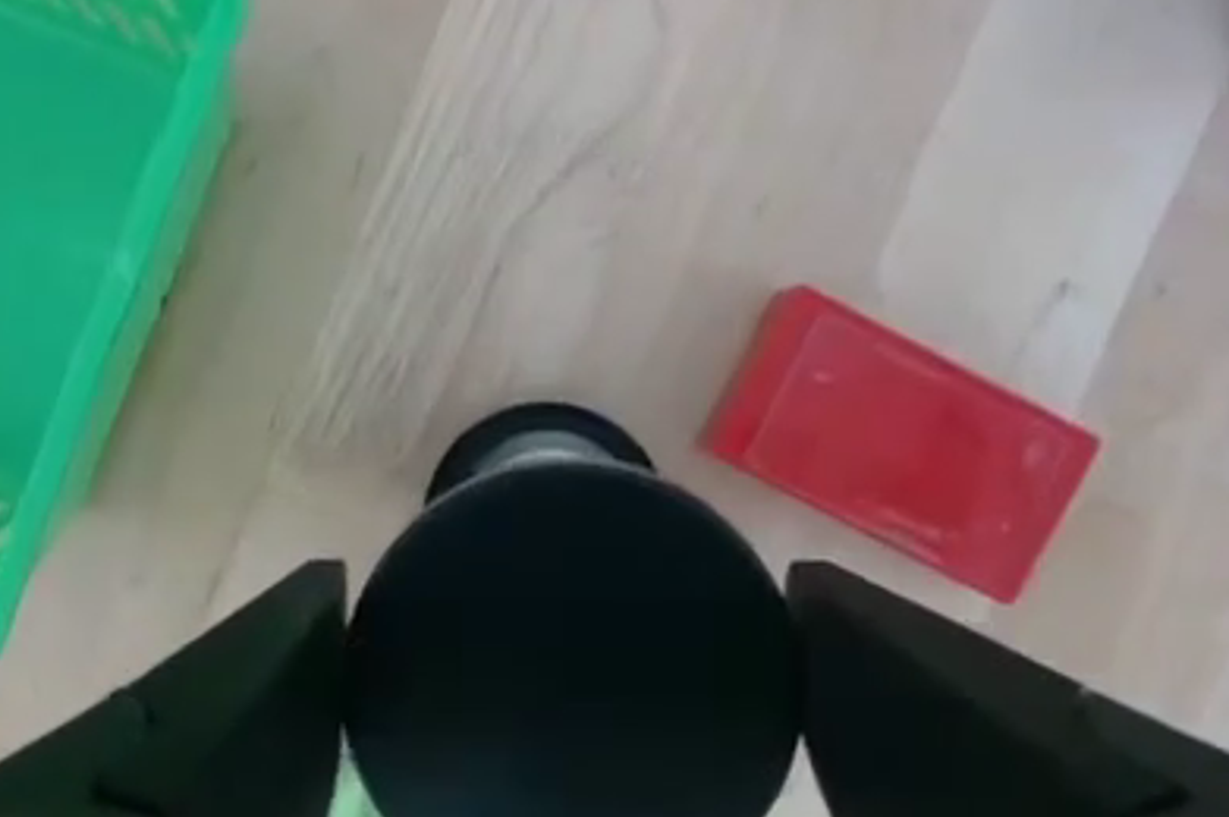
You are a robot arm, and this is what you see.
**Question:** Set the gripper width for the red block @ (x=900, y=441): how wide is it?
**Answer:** about 0.033 m

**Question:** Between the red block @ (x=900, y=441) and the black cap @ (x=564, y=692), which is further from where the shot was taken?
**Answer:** the red block

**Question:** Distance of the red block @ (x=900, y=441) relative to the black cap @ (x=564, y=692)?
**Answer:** about 0.109 m

